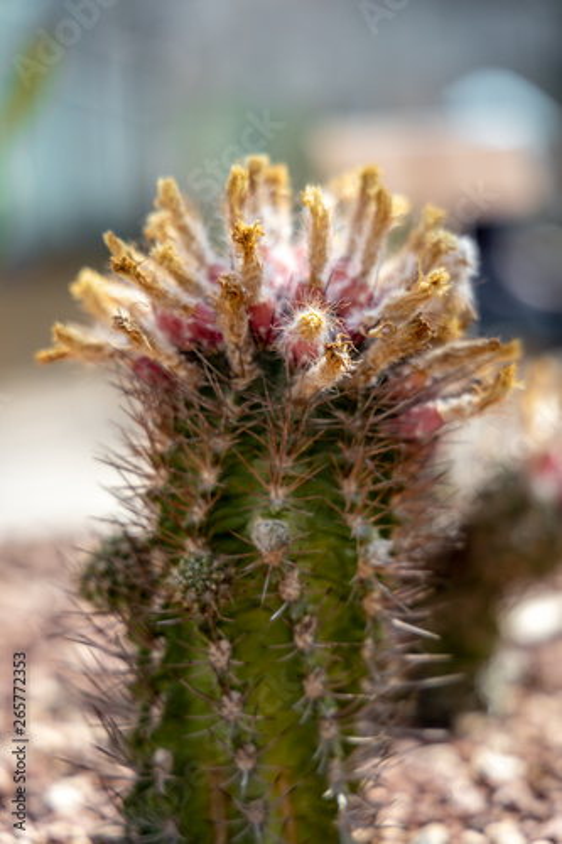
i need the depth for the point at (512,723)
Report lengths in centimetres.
42.6
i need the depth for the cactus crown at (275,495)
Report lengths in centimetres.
29.5
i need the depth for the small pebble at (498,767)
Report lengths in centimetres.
38.4
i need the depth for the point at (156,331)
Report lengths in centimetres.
30.3
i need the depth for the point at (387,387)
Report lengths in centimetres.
30.6
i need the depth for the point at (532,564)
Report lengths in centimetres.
42.1
